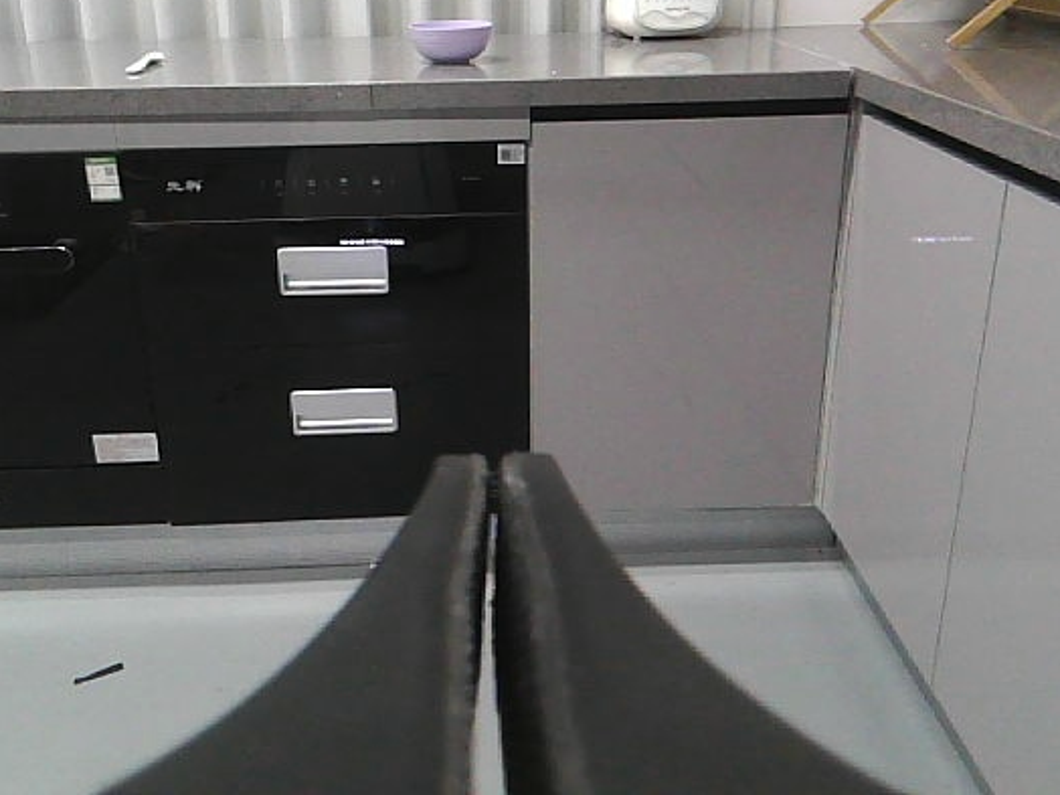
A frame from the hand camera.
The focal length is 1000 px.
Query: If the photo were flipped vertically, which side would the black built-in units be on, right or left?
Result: left
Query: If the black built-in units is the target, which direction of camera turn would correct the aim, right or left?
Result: left
